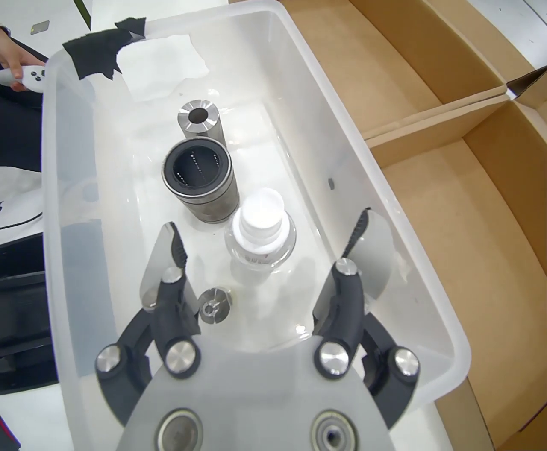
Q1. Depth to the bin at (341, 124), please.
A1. 5.1 inches

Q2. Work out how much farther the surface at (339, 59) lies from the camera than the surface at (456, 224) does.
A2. 2.5 inches

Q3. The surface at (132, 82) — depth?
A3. 7.2 inches

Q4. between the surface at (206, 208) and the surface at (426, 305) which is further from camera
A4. The surface at (206, 208)

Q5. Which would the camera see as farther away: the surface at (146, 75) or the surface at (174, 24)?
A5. The surface at (146, 75)

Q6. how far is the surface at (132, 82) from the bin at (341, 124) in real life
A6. 7.6 inches

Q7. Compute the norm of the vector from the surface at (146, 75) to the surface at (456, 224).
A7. 13.8 inches

